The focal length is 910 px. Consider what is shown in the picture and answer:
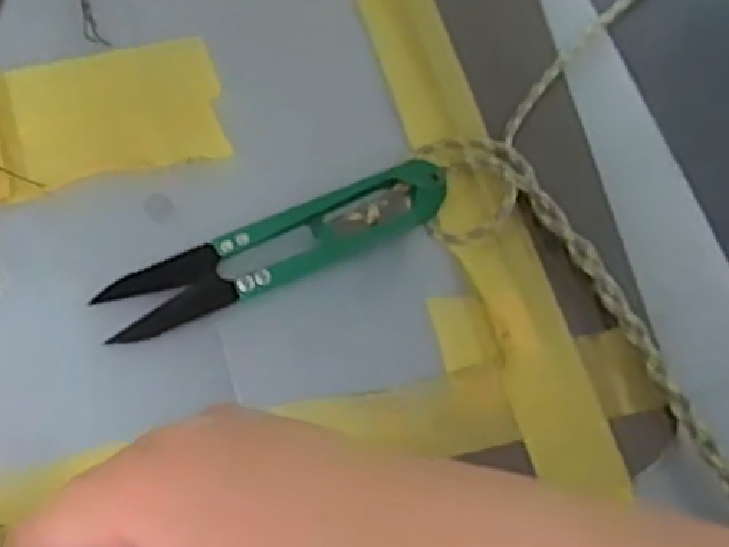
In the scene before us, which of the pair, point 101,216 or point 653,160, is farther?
point 653,160

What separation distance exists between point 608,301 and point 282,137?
0.352 ft

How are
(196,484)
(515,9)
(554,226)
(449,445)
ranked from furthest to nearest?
(515,9) > (554,226) > (449,445) > (196,484)

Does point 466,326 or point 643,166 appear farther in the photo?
point 643,166

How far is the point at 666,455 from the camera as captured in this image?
0.268 metres

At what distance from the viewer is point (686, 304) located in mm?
290

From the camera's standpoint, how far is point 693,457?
0.267 metres

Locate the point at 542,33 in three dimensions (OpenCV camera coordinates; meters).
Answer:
(0.057, -0.078, 0.320)

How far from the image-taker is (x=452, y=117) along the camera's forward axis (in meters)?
0.300

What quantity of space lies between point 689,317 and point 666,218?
3.2 cm

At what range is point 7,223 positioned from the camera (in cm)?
25.6

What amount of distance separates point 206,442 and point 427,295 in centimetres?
12.4

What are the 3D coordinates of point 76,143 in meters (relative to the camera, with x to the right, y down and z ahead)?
(-0.088, -0.040, 0.272)

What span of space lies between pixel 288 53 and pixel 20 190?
0.098 metres

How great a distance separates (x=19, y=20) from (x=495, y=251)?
6.53 inches

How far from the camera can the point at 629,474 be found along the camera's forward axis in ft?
0.865

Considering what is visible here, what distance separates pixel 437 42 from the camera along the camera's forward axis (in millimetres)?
311

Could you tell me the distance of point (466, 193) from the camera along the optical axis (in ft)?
0.944

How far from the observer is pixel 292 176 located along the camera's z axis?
0.281m

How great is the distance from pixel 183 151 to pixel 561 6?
0.138 metres

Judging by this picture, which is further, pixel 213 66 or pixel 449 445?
pixel 213 66

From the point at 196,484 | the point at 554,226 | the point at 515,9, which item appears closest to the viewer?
the point at 196,484

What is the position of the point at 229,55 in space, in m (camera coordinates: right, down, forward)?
(-0.044, -0.071, 0.297)
